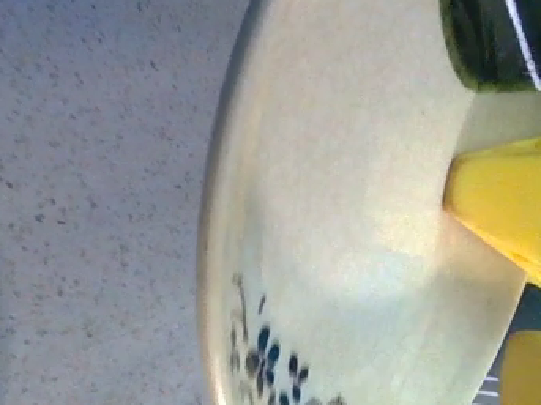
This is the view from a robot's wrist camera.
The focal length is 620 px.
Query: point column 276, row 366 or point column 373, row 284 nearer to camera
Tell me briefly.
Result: Point column 276, row 366, I think.
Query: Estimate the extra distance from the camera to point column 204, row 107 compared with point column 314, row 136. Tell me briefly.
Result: by 9.3 inches
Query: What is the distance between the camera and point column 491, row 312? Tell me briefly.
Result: 7.5 inches or so.
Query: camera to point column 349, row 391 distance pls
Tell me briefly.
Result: It's 5.9 inches away.
